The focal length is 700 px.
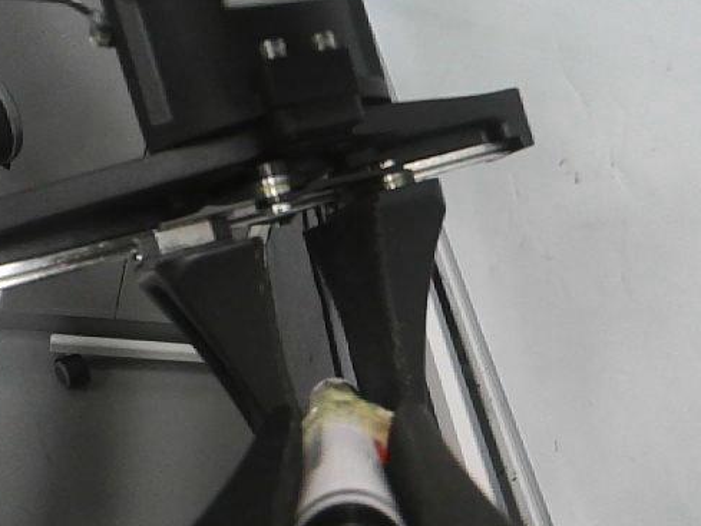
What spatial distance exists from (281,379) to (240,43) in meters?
0.076

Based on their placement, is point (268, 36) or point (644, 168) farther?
point (644, 168)

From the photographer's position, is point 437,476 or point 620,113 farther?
point 620,113

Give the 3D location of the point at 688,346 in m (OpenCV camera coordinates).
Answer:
(0.142, 0.035, 0.297)

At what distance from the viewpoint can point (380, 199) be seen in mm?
173

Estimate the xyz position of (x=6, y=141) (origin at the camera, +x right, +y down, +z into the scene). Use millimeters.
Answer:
(-176, -62, 363)

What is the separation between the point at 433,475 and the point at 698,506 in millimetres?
246

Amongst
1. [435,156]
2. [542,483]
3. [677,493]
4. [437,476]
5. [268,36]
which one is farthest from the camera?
[542,483]

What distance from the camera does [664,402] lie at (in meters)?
0.306

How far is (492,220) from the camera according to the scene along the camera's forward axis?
0.454 meters

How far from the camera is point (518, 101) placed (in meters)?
0.205

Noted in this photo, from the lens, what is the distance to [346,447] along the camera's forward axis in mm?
104

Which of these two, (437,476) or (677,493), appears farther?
(677,493)

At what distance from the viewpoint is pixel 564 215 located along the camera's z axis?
1.267 ft

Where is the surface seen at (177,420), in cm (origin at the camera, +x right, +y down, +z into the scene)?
(-29.9, 27.2, 121.0)

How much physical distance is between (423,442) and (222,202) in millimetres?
92

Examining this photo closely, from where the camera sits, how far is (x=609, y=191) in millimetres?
354

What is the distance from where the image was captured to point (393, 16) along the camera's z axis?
0.661m

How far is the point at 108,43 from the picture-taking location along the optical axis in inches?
6.97

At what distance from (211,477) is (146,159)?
108.6 centimetres

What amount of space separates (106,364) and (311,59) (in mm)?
1184

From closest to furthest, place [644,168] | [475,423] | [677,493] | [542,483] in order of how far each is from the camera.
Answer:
[677,493], [644,168], [542,483], [475,423]

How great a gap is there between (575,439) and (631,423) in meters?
0.040
